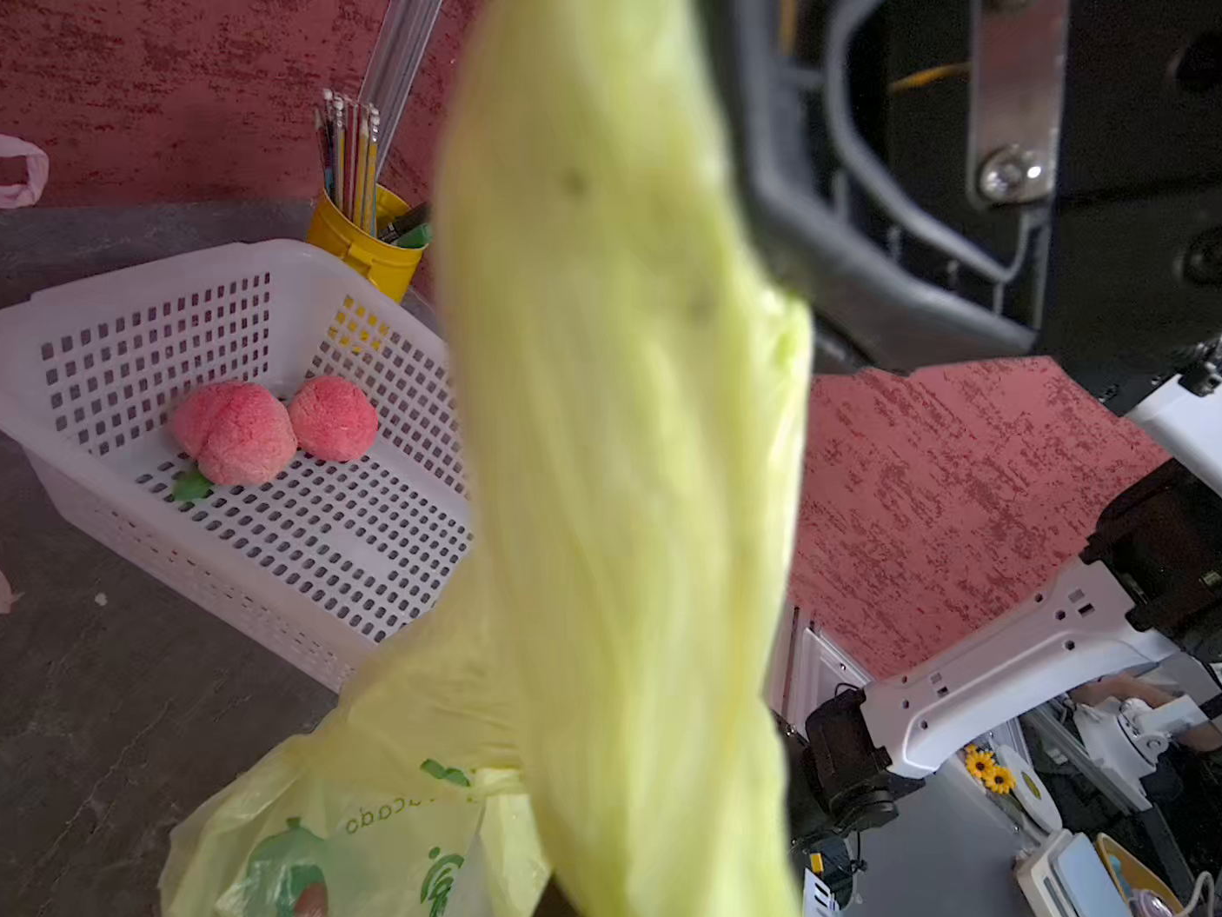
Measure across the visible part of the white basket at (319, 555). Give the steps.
Physical span ≈ 24.9 cm
Opposite edges: (131, 560), (330, 255)
Span in the image = √((330 − 131)² + (560 − 255)²) = 364 px
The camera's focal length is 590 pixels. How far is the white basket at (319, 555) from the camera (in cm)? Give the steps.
Depth = focal length × physical span / span in the image = 590 × 24.9 / 364 = 40.4 cm
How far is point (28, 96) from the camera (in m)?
0.411
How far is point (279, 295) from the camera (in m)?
0.440
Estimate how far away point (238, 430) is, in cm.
37.0
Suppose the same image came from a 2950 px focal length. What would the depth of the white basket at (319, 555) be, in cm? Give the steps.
Depth = focal length × physical span / span in the image = 2950 × 24.9 / 364 = 201.8 cm
